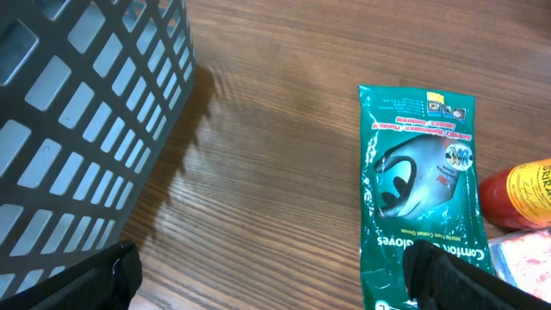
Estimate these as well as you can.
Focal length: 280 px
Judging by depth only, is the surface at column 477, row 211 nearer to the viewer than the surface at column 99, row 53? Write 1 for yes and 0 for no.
0

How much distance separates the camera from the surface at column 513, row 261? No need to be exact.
about 27 cm

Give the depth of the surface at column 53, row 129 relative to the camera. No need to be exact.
about 15 cm

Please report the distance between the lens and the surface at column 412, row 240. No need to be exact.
about 28 cm

